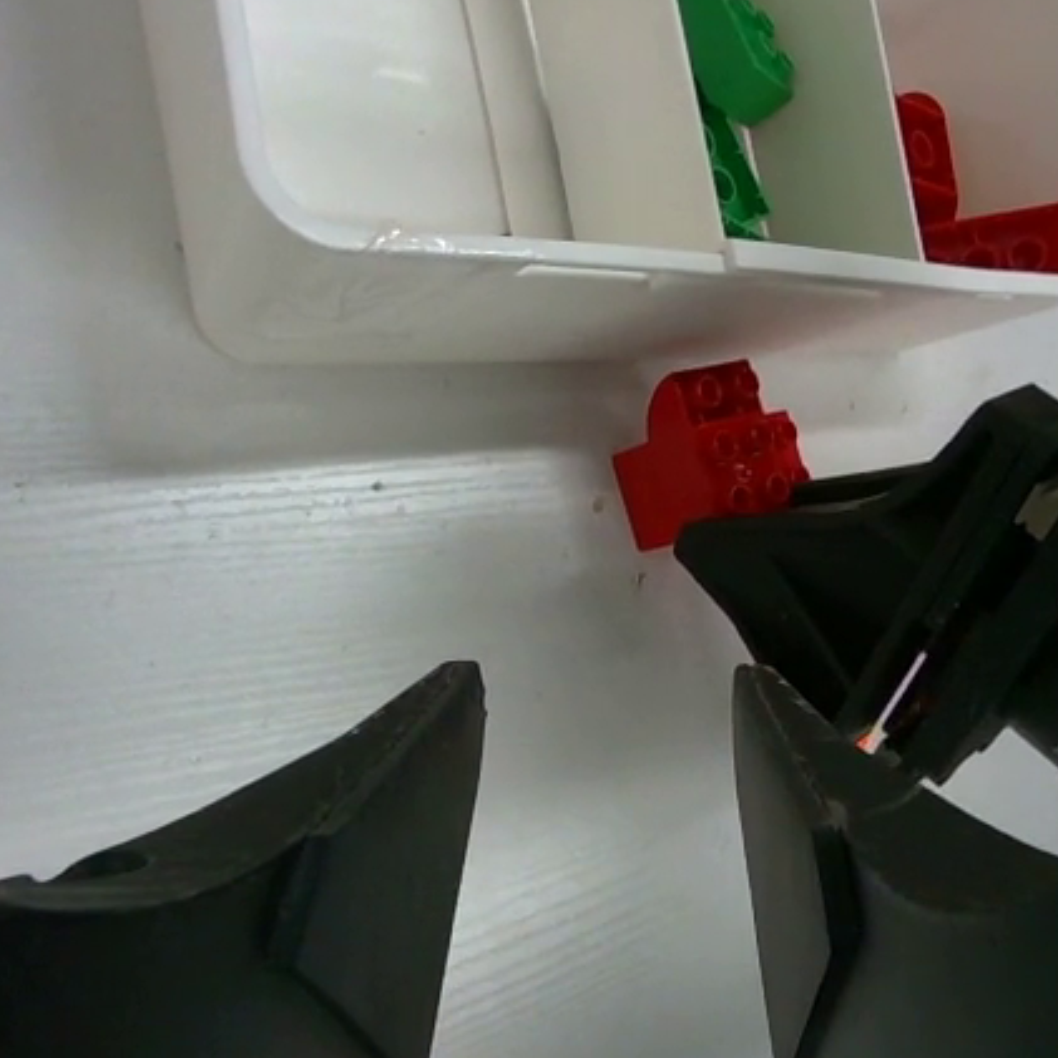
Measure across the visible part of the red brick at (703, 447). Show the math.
Real size ≈ 5.6 cm
Opposite edges: (616, 477), (790, 419)
Size in pixels = √((790 - 616)² + (477 - 419)²) = 183 px
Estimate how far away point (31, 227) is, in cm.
21.7
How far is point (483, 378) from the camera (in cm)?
28.3
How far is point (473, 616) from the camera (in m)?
0.27
